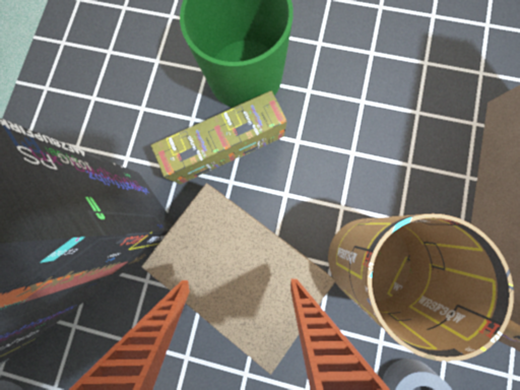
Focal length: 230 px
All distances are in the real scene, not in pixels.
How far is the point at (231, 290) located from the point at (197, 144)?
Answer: 128 millimetres
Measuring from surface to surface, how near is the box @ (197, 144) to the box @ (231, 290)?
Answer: 23 millimetres
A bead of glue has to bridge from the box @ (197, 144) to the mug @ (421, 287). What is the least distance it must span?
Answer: 110 millimetres
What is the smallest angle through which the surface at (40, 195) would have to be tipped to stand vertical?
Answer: 0 degrees
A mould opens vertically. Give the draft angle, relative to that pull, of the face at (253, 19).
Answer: 3 degrees
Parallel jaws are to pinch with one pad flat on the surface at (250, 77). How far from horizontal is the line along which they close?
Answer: 3 degrees
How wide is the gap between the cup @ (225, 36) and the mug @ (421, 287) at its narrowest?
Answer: 149 millimetres
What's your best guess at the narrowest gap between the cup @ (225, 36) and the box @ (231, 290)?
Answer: 89 millimetres
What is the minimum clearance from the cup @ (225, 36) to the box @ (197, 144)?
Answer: 7 millimetres
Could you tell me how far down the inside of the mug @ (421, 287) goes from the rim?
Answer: 89 millimetres
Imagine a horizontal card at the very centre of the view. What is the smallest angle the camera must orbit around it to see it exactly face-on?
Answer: 7 degrees
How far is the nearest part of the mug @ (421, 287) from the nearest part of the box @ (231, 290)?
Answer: 6 millimetres
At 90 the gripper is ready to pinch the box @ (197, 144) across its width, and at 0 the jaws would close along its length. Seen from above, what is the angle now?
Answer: 24 degrees
